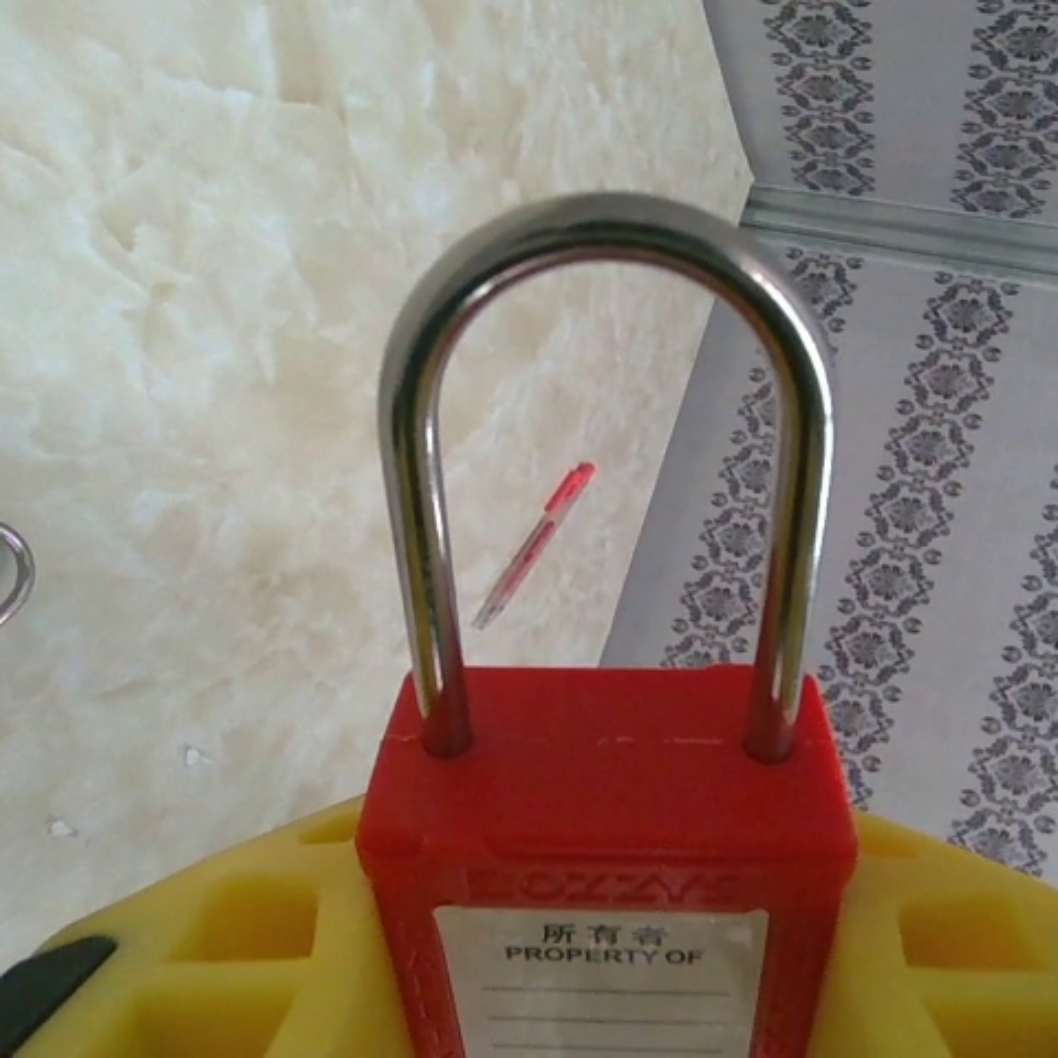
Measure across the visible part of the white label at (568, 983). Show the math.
Actual span ~ 2.6 cm
Edges: (453, 981), (757, 988)
Apparent span = sqrt((757 - 453)**2 + (988 - 981)**2) = 304 px
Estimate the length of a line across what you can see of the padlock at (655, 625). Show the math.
Actual span ~ 3.2 cm
Edges: (408, 625), (805, 625)
Apparent span = 805 - 408 = 397 px
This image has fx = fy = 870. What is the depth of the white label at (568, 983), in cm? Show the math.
Depth = focal length * actual span / apparent span = 870 * 2.6 / 304 = 7.4 cm
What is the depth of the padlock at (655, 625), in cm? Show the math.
Depth = focal length * actual span / apparent span = 870 * 3.2 / 397 = 7.0 cm
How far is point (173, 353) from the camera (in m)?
0.264
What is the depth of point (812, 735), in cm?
7.6
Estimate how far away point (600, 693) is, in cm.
8.0
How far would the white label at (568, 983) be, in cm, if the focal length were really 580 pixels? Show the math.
Depth = focal length * actual span / apparent span = 580 * 2.6 / 304 = 5.0 cm
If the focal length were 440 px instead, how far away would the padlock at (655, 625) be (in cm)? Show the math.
Depth = focal length * actual span / apparent span = 440 * 3.2 / 397 = 3.5 cm
